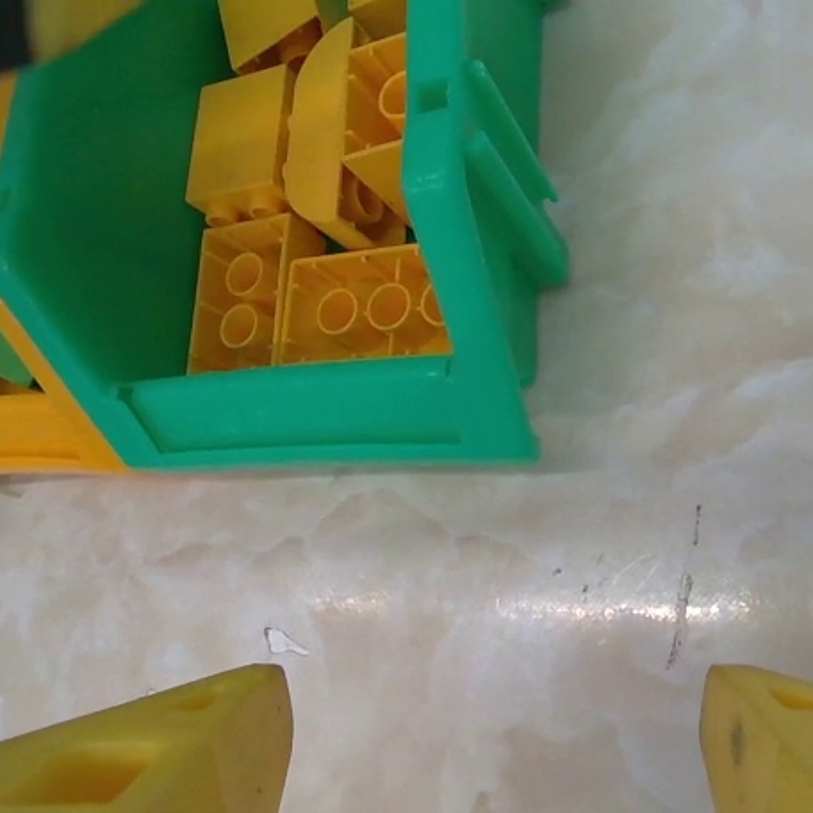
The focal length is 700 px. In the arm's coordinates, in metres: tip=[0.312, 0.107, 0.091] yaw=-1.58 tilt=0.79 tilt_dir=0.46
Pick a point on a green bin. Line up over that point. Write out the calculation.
Green bin: pixel (280, 419)
Where the gripper would land: (638, 658)
Offset right in the image ≈ -0.076 m
Offset up in the image ≈ 0.056 m
Image right, in the arm's axes = (cos(yaw), sin(yaw)) = (cos(-1.58), sin(-1.58)) = (-0.009, -1.000)
Image up, in the arm's axes = (-sin(yaw), cos(yaw)) = (1.000, -0.009)
Move = offset right × image right + offset up × image up = -0.076 × (-0.009, -1.000) + 0.056 × (1.000, -0.009) = (0.057, 0.075) m
Target = tip + move = (0.312, 0.107) + (0.057, 0.075) = (0.369, 0.182) m
Distance to move = √(0.057² + 0.075²) = 0.094 m
Lined up already (within 0.02 m)? 0.094 ≥ 0.02, so no
